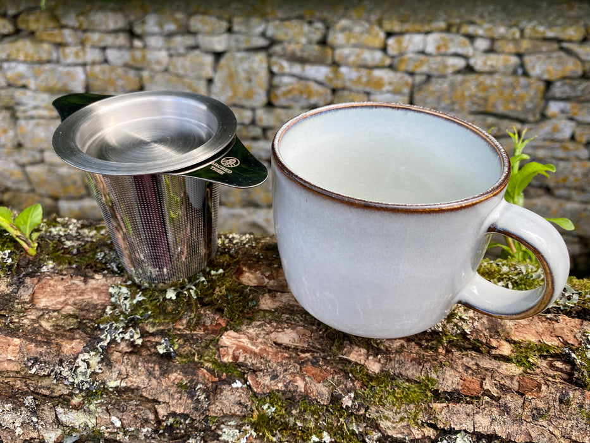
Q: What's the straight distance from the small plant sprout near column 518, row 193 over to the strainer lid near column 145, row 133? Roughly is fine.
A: Best guess: 207mm.
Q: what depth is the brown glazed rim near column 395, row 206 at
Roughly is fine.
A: About 212mm.
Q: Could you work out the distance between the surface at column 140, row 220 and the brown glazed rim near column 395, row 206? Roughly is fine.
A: I get 115mm.
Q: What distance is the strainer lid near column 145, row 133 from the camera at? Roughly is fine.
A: I'd say 292mm.
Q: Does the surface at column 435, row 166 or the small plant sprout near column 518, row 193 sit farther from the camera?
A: The small plant sprout near column 518, row 193 is the more distant one.
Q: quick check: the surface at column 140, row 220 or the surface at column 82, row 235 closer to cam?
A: The surface at column 140, row 220 is closest.
